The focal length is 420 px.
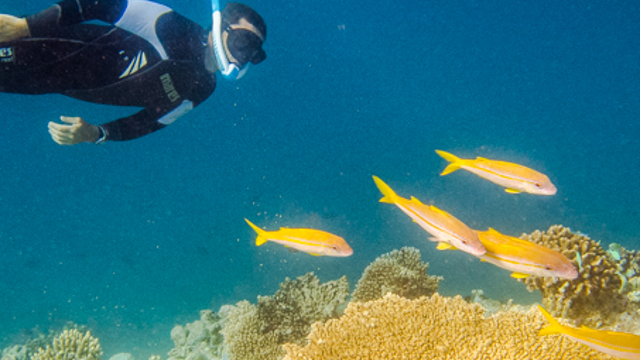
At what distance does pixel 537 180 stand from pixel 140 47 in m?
5.38

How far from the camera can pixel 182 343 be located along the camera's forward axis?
29.5 ft

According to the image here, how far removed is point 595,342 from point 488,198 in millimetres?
29631

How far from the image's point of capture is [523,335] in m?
3.22

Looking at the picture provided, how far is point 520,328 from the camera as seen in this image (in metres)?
3.31

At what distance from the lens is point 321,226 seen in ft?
108

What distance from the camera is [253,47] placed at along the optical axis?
213 inches

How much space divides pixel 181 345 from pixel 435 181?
2982 cm

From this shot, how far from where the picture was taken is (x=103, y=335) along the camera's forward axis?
2055cm

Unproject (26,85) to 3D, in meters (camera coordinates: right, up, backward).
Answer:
(-4.40, 1.34, -5.85)

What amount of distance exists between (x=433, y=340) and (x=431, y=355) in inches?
5.7

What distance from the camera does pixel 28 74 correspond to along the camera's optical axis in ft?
18.3

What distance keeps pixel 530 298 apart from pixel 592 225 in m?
28.5

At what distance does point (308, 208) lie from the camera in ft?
138

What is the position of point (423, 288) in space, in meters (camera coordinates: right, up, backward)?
(1.46, -1.71, -6.40)

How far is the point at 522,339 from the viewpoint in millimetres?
3188

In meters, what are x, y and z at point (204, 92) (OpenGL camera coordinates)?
(-1.85, 1.27, -6.30)
